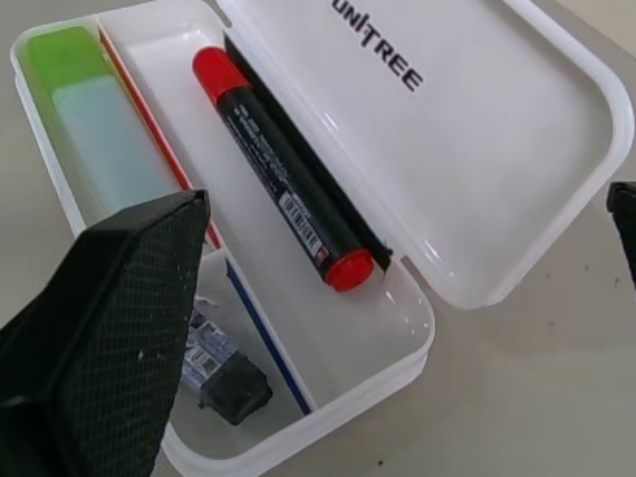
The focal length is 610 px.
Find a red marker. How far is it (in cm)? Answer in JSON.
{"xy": [331, 247], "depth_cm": 20.1}
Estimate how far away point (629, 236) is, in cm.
9.8
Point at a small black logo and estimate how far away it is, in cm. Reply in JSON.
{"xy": [359, 22], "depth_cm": 21.6}
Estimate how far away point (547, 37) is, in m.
0.15
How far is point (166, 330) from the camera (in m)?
0.08
